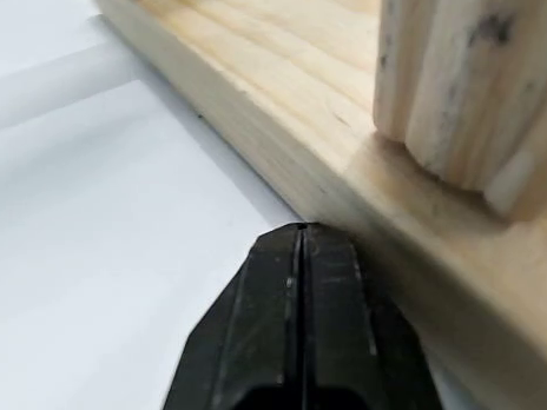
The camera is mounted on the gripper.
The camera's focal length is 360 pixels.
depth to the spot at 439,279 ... 63 millimeters
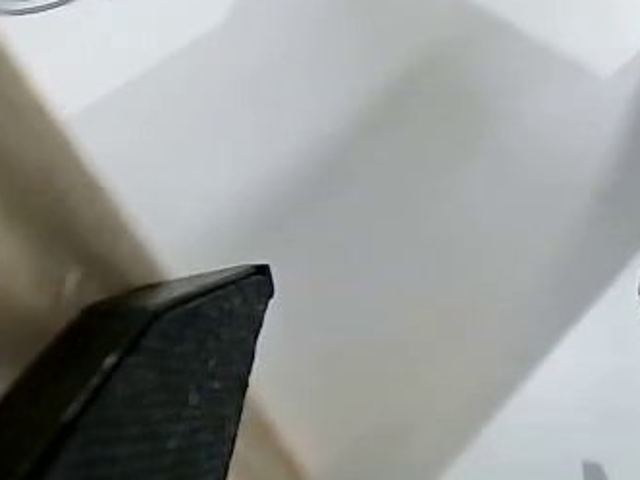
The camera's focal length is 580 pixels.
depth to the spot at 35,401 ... 63 millimeters
